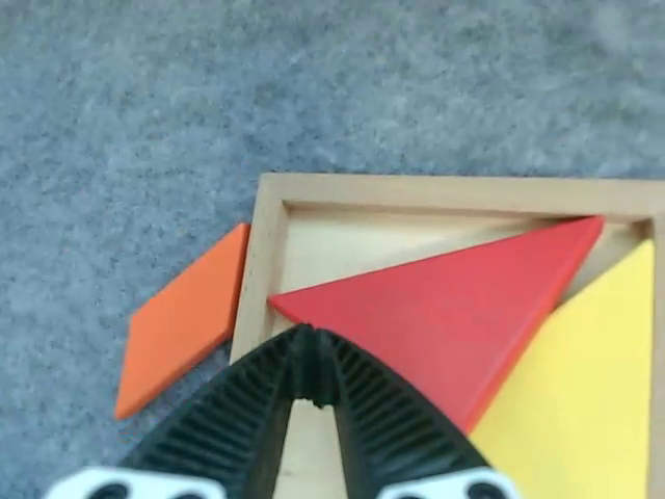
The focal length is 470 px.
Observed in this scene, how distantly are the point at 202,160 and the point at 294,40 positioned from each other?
5.5 cm

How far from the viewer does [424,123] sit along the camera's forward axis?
151mm

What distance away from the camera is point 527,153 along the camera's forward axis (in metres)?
0.140

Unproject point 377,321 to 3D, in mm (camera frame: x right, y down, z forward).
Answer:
(9, 19, 124)

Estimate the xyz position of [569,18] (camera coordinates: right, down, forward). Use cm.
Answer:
(6.9, -7.1, 14.4)

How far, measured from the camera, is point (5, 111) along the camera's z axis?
206 mm

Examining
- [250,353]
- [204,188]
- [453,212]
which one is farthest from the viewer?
[204,188]

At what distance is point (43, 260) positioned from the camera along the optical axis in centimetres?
18.4

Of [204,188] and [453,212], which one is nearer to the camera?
[453,212]

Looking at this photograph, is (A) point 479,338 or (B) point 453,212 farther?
(B) point 453,212

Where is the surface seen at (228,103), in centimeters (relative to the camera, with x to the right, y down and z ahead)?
(-4.3, -5.4, 17.3)

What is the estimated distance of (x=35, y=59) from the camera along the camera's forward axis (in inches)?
8.13

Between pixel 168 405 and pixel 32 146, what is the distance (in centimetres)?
12.6

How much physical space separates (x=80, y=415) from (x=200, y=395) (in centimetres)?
10.1

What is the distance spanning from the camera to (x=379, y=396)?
0.098m

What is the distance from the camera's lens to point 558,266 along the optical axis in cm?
12.0

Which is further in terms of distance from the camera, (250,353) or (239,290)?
(239,290)

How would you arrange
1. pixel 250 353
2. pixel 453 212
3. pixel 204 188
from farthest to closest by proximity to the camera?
pixel 204 188 > pixel 453 212 > pixel 250 353

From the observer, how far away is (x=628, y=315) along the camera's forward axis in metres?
0.119

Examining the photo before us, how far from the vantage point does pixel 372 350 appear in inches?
4.76

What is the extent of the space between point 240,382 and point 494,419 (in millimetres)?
67

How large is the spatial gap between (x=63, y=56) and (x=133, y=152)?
6.3cm

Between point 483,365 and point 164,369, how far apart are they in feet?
0.323
